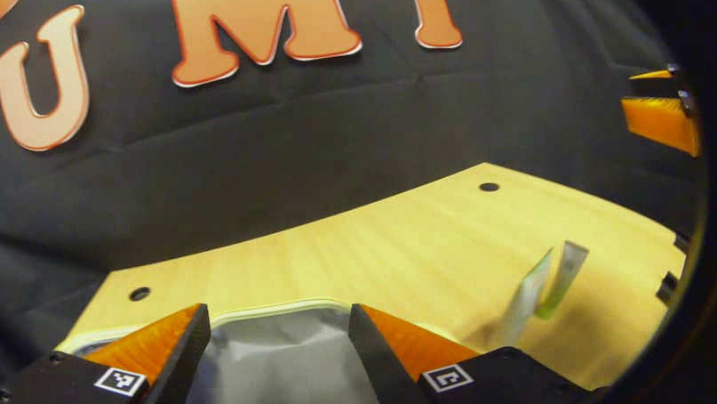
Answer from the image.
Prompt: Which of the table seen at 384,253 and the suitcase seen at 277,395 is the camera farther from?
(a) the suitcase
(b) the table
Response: (b)

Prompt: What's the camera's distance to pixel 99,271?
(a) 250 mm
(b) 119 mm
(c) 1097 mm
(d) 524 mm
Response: (d)

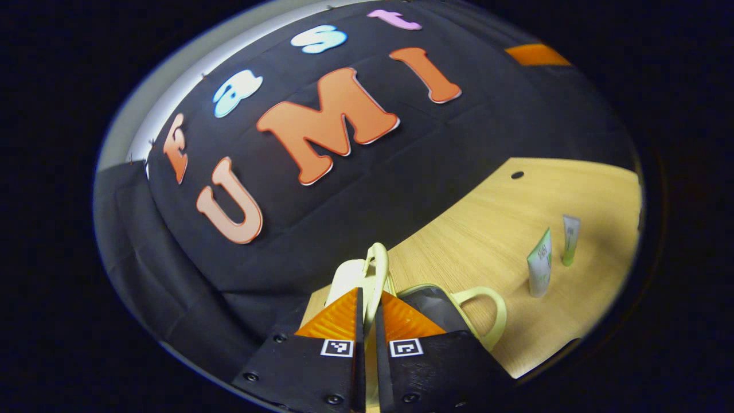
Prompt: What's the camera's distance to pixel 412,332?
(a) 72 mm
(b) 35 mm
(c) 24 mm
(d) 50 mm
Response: (a)

